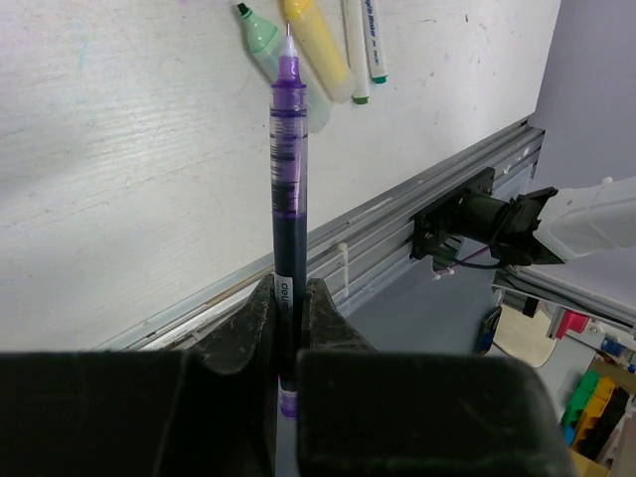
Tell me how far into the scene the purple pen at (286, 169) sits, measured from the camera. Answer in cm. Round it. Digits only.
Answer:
10
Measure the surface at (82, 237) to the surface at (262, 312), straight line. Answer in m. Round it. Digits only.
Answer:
0.16
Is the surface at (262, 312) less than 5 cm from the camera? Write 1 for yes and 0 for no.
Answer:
0
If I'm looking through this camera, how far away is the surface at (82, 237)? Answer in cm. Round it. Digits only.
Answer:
22
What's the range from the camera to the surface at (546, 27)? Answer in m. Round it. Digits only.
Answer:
0.55
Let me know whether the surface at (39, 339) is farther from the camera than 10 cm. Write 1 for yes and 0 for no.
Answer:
1
